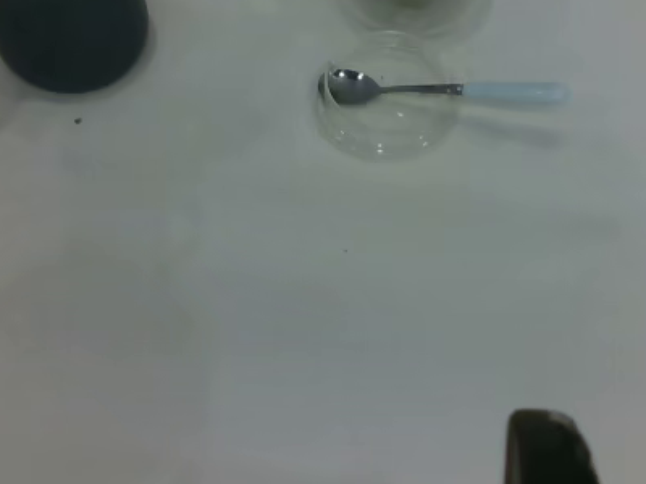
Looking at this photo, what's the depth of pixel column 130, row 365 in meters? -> 0.514 meters
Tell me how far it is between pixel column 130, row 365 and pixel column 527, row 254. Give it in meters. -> 0.220 meters
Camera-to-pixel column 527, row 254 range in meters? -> 0.535 meters
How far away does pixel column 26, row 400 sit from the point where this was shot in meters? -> 0.507 meters
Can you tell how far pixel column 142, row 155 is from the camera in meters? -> 0.579 meters
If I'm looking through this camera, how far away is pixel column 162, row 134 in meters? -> 0.586 meters
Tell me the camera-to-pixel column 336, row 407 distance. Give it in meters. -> 0.497 meters
